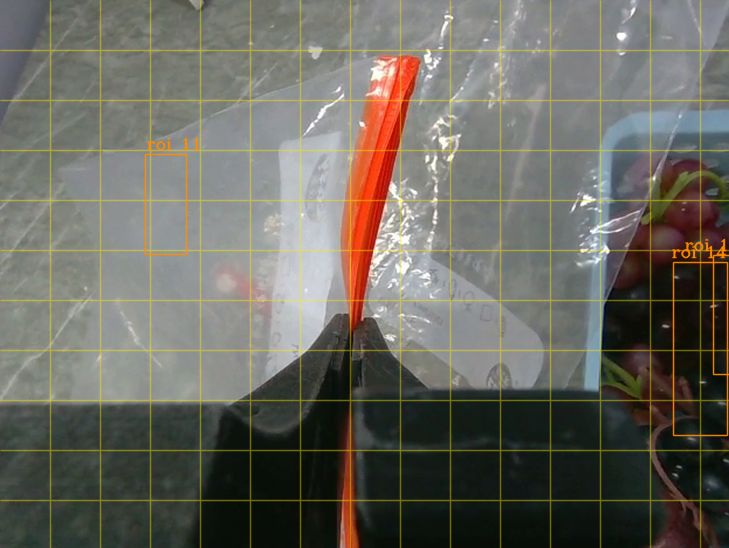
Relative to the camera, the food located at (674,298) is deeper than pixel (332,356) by 0.103m.
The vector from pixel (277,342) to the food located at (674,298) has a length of 0.241m.
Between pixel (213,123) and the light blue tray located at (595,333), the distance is 0.331m.
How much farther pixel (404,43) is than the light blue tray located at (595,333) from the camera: 0.150m.
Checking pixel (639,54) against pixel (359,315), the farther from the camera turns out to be pixel (639,54).
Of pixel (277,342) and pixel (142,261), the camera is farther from pixel (142,261).
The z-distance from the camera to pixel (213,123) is 0.384m.
